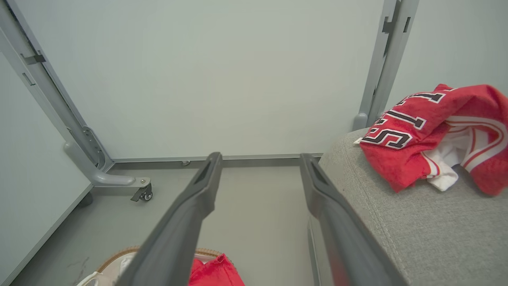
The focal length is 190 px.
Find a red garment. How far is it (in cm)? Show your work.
Pixel: (439, 131)
Endpoints: (433, 184), (434, 89)
Apparent size = √((434 − 433)² + (184 − 89)²) = 95 px
True size ≈ 11.0 cm
Depth = focal length × true size ÷ apparent size = 190 × 11.0 ÷ 95 = 22.0 cm
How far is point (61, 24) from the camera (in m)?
0.503
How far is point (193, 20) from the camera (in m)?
0.493
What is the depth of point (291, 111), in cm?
62.6
